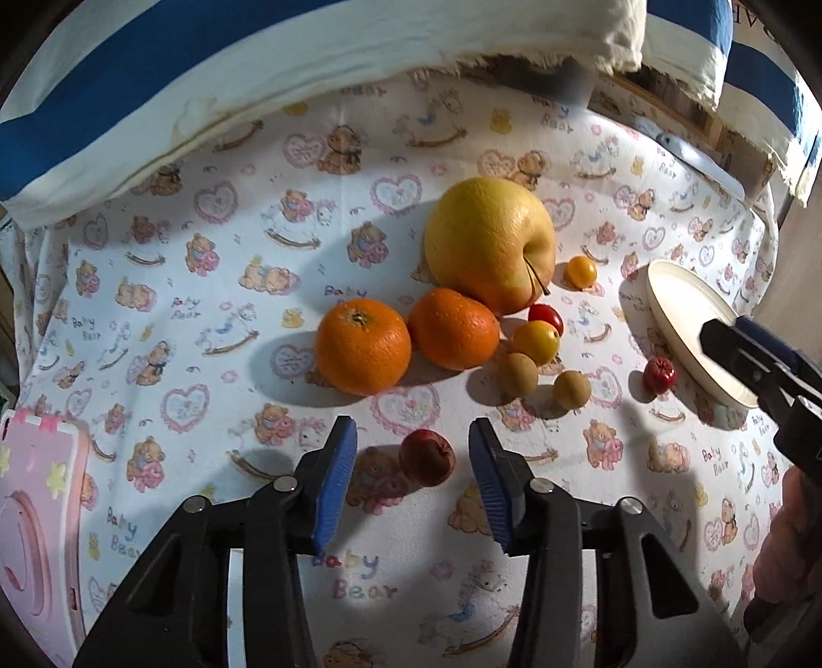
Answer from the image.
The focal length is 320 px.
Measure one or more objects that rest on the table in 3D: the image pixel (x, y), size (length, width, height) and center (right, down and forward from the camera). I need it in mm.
dark red round fruit: [427, 458], [24, 21, 22], [6, 57, 133] mm
yellow cherry tomato: [539, 340], [28, 18, 28], [72, 9, 179] mm

